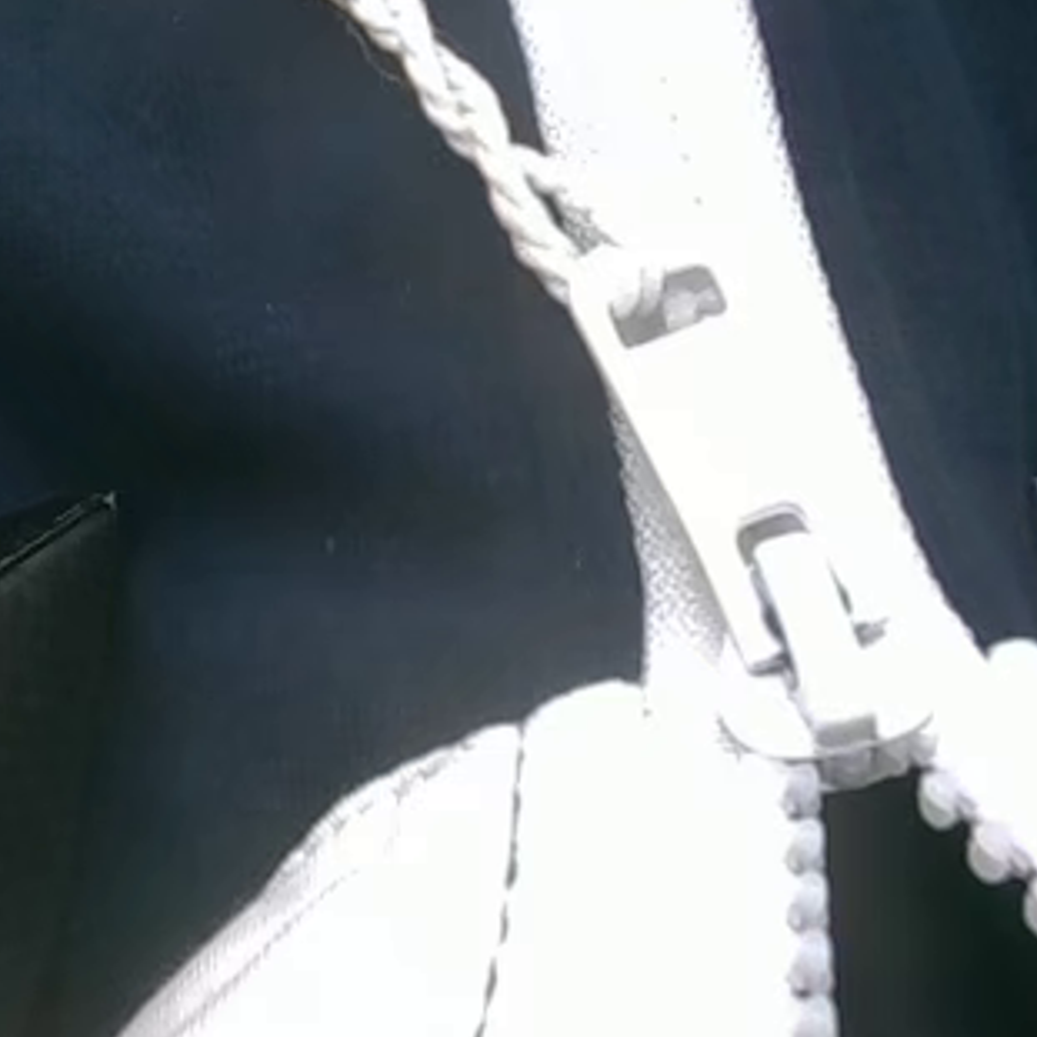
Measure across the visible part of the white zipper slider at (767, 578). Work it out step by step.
Actual span: about 3.6 cm
Opposite edges: (630, 258), (843, 754)
Apparent span = sqrt((843 - 630)^2 + (754 - 258)^2) = 540 px
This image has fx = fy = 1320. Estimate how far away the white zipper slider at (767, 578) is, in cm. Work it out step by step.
Distance = focal length * actual span / apparent span = 1320 * 3.6 / 540 = 8.8 cm
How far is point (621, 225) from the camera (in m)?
0.095
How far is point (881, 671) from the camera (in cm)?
7.7
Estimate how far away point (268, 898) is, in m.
0.081
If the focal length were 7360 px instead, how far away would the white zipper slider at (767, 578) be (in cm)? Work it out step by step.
Distance = focal length * actual span / apparent span = 7360 * 3.6 / 540 = 49.1 cm
